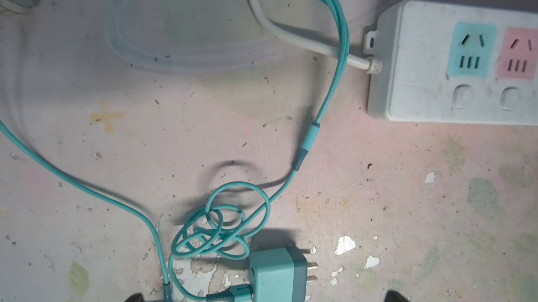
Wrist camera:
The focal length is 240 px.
Operator: What's the fingertip-to-target distance if the target is the power strip (mm)? Digits only.
Robot: 210
